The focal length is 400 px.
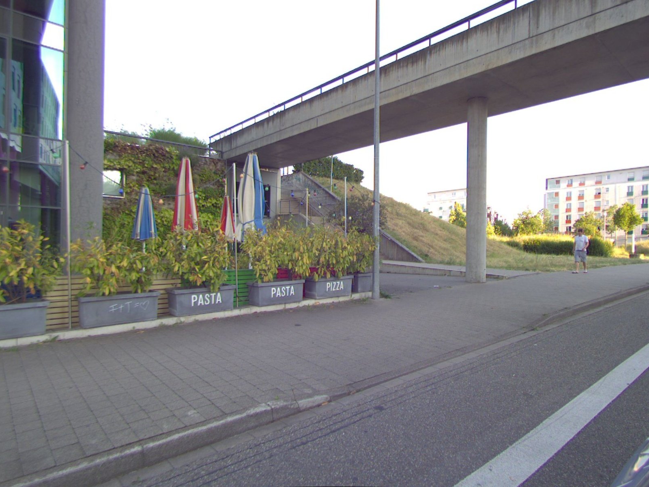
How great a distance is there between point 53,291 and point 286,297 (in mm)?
3629

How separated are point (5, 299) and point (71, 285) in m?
0.75

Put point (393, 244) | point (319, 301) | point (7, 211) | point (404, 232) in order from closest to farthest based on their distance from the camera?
point (319, 301)
point (7, 211)
point (393, 244)
point (404, 232)

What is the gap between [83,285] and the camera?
5853mm

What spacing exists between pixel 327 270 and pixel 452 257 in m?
12.0

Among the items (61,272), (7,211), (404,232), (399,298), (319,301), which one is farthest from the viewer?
(404,232)

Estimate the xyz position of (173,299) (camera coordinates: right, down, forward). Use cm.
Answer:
(-242, 87, 658)

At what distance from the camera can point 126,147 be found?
18.6 metres

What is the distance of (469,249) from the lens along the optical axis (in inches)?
486

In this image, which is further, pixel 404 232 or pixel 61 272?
pixel 404 232

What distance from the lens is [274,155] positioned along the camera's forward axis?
829 inches

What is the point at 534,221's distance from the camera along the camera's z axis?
68.0 metres

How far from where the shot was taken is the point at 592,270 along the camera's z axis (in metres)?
16.0

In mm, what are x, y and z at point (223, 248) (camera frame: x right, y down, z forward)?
(-1690, 85, 6814)

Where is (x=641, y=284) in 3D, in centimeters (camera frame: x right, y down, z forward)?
(921, 115, 1142)

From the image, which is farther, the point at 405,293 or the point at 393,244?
the point at 393,244

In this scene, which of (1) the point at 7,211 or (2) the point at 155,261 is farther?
(1) the point at 7,211

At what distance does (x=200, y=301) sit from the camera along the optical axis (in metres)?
6.56

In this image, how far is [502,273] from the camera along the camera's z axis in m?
13.4

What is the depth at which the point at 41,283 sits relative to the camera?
17.8ft

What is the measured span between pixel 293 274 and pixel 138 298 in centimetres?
310

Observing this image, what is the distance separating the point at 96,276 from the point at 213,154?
18.4 m

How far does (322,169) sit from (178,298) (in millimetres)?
23289
